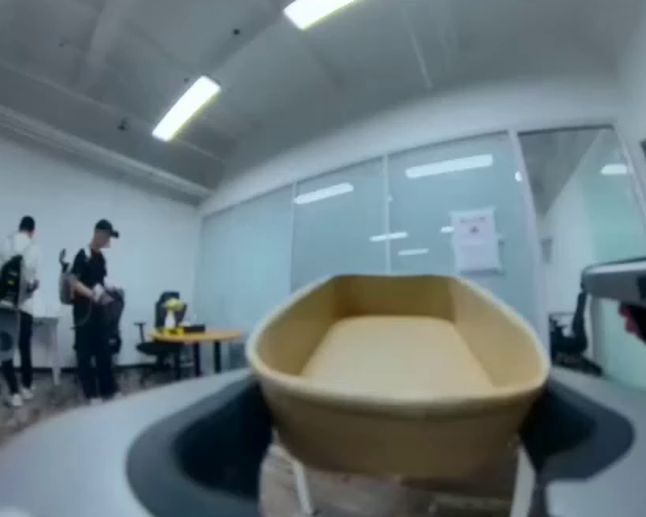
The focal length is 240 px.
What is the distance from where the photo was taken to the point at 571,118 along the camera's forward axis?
100.2cm

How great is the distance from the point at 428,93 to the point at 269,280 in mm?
2455

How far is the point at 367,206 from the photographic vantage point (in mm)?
1981

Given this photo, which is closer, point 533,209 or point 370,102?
point 533,209

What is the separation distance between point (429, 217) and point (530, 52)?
199.8cm

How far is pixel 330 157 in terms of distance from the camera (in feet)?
7.663

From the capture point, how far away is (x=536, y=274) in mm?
1104

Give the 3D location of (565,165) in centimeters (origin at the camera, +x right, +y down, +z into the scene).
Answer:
(174.8, -72.5, 109.7)

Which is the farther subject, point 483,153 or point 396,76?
point 396,76

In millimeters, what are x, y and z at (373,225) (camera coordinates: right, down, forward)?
(405, -274, 1910)

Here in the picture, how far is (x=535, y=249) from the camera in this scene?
3.689 ft

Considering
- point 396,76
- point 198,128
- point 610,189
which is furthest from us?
point 198,128

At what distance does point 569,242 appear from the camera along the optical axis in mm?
1152

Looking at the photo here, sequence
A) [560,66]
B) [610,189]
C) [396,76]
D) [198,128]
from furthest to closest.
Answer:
1. [198,128]
2. [396,76]
3. [560,66]
4. [610,189]

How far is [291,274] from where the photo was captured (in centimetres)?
238.6

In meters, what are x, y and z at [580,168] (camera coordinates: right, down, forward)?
(1.967, -0.742, 1.083)

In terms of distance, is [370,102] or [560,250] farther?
[370,102]

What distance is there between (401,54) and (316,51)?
0.894m

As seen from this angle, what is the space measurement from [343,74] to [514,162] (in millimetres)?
2134

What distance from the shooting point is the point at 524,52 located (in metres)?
1.247

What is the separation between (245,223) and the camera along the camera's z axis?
9.852 feet

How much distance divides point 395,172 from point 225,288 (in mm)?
2459

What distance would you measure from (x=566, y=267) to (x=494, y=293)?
71.0 cm
